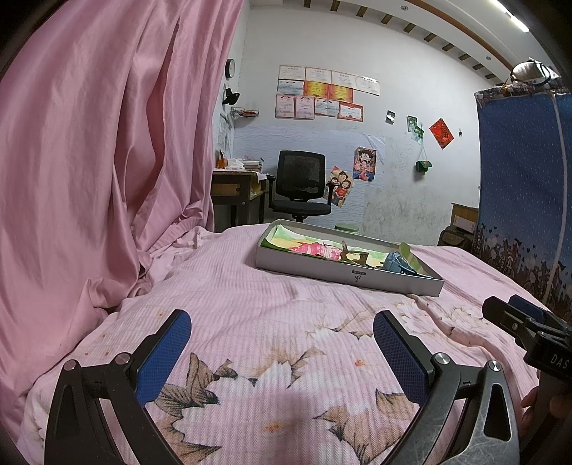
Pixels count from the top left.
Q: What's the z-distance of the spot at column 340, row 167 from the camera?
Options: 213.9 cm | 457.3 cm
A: 213.9 cm
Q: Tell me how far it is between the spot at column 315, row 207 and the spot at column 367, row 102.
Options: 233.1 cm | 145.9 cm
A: 145.9 cm
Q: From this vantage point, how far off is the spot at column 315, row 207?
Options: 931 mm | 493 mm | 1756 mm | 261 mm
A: 1756 mm
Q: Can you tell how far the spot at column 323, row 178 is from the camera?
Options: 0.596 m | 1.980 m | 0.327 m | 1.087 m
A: 1.980 m
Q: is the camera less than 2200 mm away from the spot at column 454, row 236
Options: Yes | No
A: Yes
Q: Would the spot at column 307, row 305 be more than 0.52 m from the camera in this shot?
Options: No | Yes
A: No
